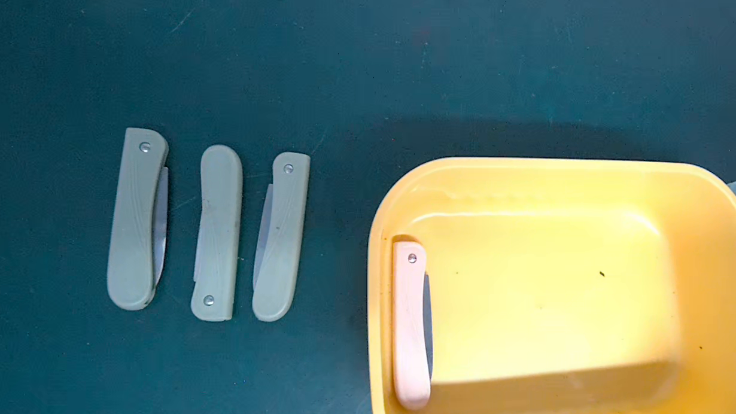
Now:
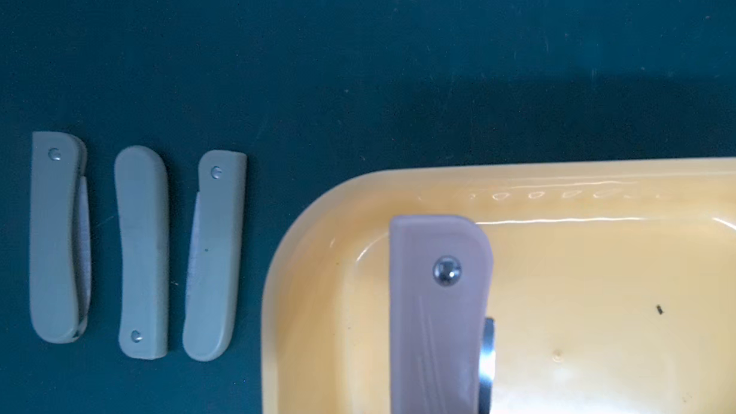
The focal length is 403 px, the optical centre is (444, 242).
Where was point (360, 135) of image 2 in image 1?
[398, 151]
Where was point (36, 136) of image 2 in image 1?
[129, 131]
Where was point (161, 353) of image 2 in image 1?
[229, 315]
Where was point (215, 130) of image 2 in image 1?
[281, 140]
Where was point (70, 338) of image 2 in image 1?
[141, 305]
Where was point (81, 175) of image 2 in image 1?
[164, 166]
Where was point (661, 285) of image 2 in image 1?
[601, 258]
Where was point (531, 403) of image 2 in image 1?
[524, 345]
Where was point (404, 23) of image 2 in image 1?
[429, 79]
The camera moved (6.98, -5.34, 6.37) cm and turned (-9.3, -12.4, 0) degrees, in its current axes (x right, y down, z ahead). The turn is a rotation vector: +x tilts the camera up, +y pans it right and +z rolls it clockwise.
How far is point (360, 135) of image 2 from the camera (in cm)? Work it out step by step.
In image 1: (398, 151)
Lens distortion: small
With the camera's turn undone = (398, 151) rotated by (9.3, 12.4, 0) degrees = (486, 79)
Parallax in x = 486 - 360 = 126 px
Pixels from centre = 486 - 444 = 42 px
Depth = (focal length * move right - pixels from centre * move ahead) / parallax = (403 * 6.98 - 42 * 6.37) / 126 = (2812.94 - 267.54) / 126 = 2545.4 / 126 = 20.2 cm
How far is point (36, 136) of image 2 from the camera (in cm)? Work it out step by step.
In image 1: (129, 131)
Lens distortion: small
With the camera's turn undone = (129, 131) rotated by (9.3, 12.4, 0) degrees = (238, 77)
Parallax in x = 238 - 36 = 202 px
Pixels from centre = 238 - 444 = -206 px
Depth = (focal length * move right - pixels from centre * move ahead) / parallax = (403 * 6.98 - (-206) * 6.37) / 202 = (2812.94 - (-1312.22)) / 202 = 4125.16 / 202 = 20.4 cm
